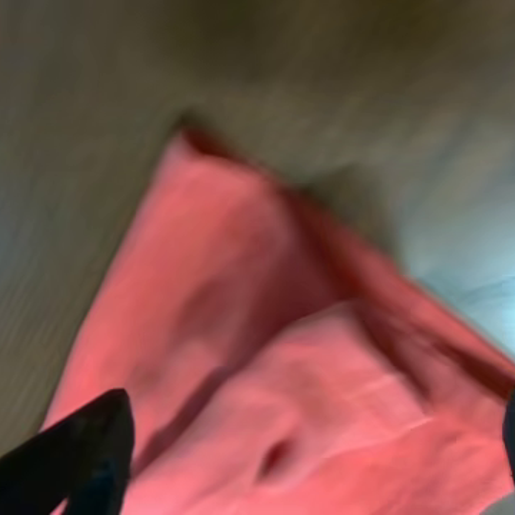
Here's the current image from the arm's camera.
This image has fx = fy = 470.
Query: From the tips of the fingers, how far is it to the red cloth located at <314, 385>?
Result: The gap is 9.8 cm.
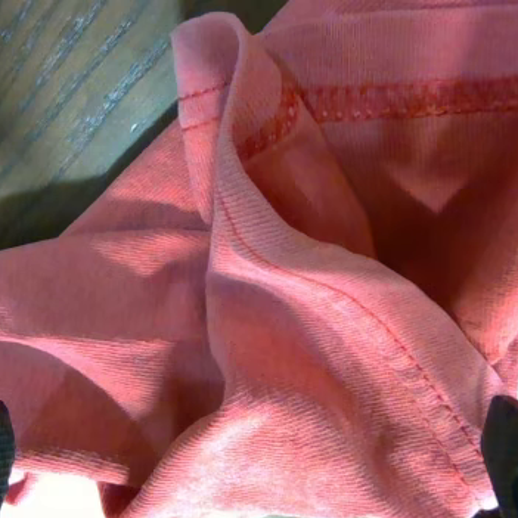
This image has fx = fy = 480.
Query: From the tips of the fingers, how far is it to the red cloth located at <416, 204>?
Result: The gap is 7.0 cm.
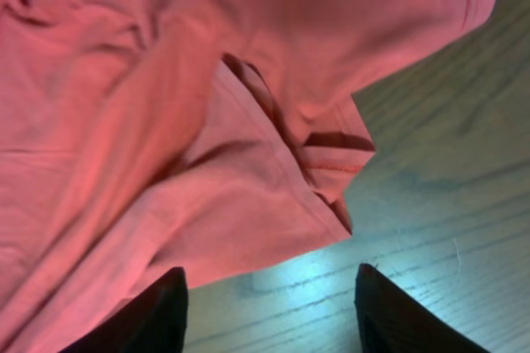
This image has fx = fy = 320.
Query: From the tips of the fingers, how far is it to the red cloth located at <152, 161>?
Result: The gap is 21.3 cm.
